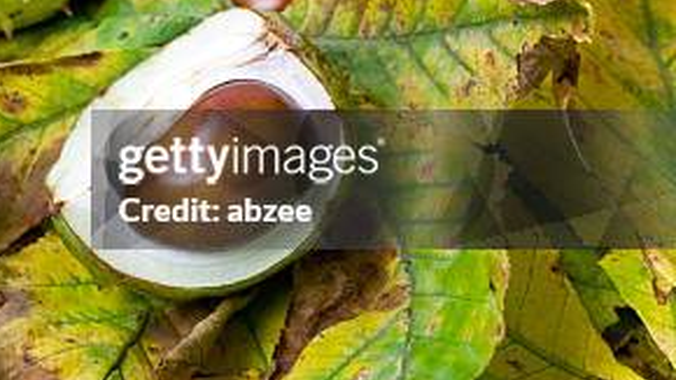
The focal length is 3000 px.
[request] Width of the conker inside husk at pixel (196,173) greater than 0.6 inches?
[reply] yes
[request] Can you tell how far the conker inside husk at pixel (196,173) is from the camera?
[reply] 17.5 inches
[request] What's the range from the camera to the white husk interior at pixel (175,96)?
[reply] 18.2 inches
[request] Teleop here, how wide is the white husk interior at pixel (175,96) so I can set the jaws?
[reply] 1.7 inches
